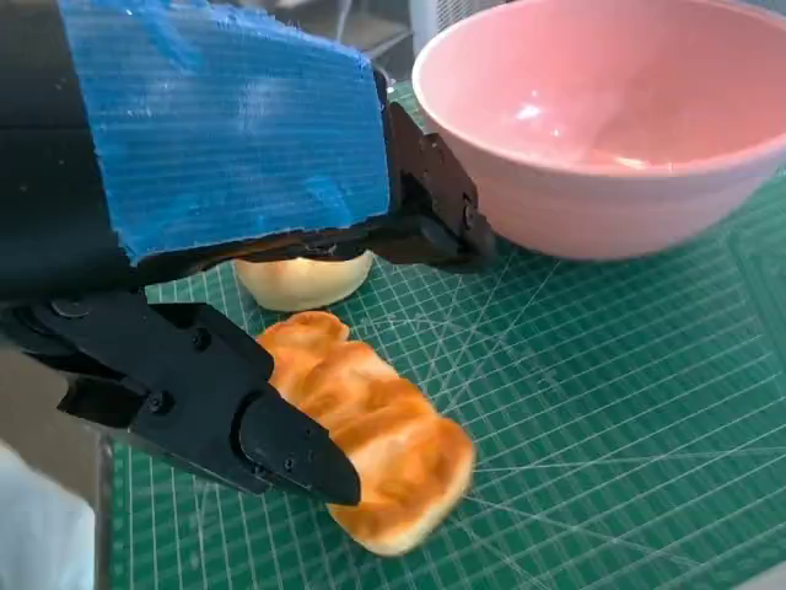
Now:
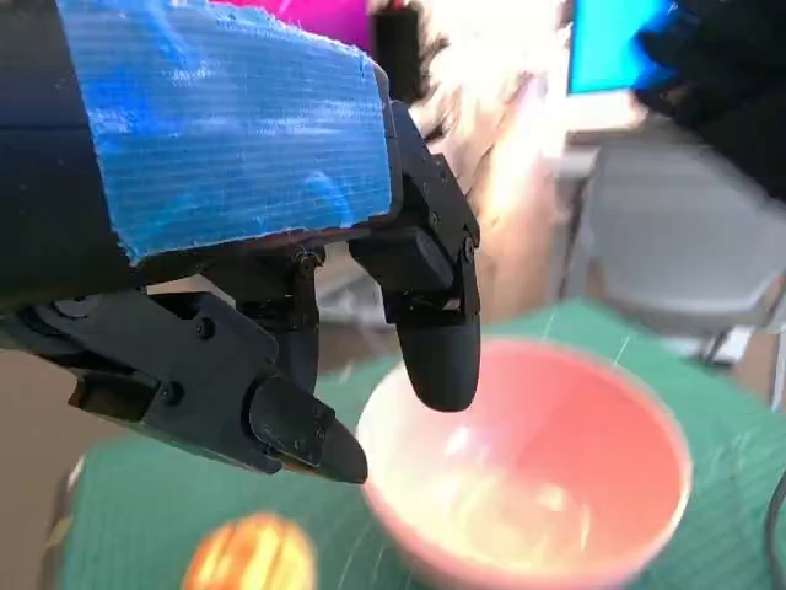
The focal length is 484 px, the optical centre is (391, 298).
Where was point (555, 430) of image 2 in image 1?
[646, 102]
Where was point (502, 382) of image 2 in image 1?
[586, 47]
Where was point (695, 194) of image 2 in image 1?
out of view
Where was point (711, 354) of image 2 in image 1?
out of view
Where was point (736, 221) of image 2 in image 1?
out of view
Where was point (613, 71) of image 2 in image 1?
out of view
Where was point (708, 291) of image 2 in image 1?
out of view
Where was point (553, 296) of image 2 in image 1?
hidden
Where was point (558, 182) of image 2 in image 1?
out of view
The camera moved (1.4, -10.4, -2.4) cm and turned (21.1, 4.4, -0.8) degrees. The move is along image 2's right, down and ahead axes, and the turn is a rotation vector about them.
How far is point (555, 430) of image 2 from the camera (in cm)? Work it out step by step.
Match in image 1: (646, 102)
Lens distortion: small
Corrected for the turn = (646, 102) rotated by (-21.1, -4.4, 0.8) degrees = (585, 296)
Shift in y = 296 - 430 = -134 px
Pixels from centre = 296 - 298 = -2 px
Depth = (focal length · move down - pixels from centre · move ahead) / shift = (484 · (-10.4) - (-2) · (-2.4)) / (-134) = (-5033.6 - 4.8) / (-134) = -5038.4 / (-134) = 37.6 cm
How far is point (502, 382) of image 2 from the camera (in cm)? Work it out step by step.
Match in image 1: (586, 47)
Lens distortion: small
Corrected for the turn = (586, 47) rotated by (-21.1, -4.4, 0.8) degrees = (528, 250)
Shift in y = 250 - 382 = -132 px
Pixels from centre = 250 - 298 = -48 px
Depth = (focal length · move down - pixels from centre · move ahead) / shift = (484 · (-10.4) - (-48) · (-2.4)) / (-132) = (-5033.6 - 115.2) / (-132) = -5148.8 / (-132) = 39.0 cm
